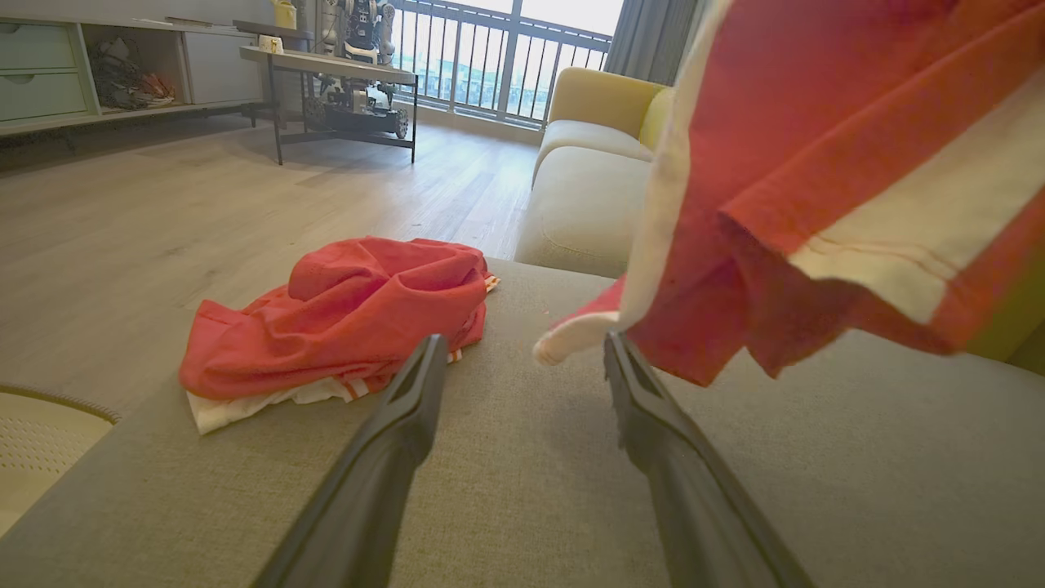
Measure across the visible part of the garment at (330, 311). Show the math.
Physical span ~ 9.7 cm
Endpoints: (308, 254), (364, 394)
Span in pixels = sqrt((364 - 308)**2 + (394 - 254)**2) = 151 px
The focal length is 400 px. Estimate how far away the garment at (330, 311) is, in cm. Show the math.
Distance = focal length * physical span / span in pixels = 400 * 9.7 / 151 = 25.7 cm
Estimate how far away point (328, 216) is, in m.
1.444
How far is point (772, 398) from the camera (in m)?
0.325
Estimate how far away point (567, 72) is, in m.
2.644
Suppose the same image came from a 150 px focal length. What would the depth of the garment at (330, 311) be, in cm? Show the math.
Distance = focal length * physical span / span in pixels = 150 * 9.7 / 151 = 9.6 cm
